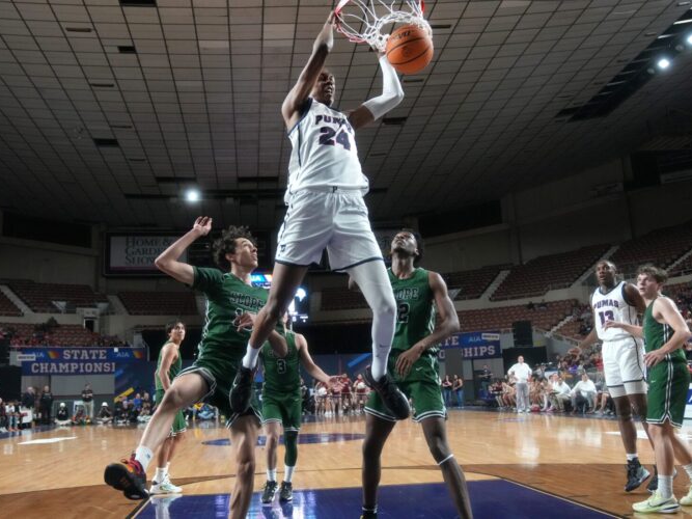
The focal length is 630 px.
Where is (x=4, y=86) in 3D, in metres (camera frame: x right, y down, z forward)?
(-9.22, -4.66, 16.76)

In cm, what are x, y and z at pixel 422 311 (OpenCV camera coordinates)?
(51, 35, 418)

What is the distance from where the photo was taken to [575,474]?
6660mm

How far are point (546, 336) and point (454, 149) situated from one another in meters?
7.97

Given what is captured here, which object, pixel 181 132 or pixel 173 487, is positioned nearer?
pixel 173 487

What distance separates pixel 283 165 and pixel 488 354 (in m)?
10.4

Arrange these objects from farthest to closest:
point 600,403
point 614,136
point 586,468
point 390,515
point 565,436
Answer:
point 614,136 > point 600,403 > point 565,436 > point 586,468 > point 390,515

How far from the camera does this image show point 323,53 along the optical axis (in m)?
3.35

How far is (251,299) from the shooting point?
4156mm

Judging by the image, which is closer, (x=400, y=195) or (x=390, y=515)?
(x=390, y=515)

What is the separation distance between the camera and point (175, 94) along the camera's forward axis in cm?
1759

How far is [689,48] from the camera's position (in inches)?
690

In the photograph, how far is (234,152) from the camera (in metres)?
22.3

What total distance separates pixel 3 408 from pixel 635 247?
23.8 metres

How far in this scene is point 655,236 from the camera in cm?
2603

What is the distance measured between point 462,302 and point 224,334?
26880 mm

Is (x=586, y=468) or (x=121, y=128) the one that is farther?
(x=121, y=128)

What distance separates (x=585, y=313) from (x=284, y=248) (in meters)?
22.7

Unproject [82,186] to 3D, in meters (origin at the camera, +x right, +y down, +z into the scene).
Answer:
(-10.69, -2.97, 25.23)

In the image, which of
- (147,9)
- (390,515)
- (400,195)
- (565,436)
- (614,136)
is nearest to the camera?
(390,515)

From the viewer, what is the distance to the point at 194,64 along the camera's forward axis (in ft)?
52.5

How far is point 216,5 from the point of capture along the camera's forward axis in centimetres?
1348

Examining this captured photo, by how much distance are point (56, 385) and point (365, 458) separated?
20.6 metres
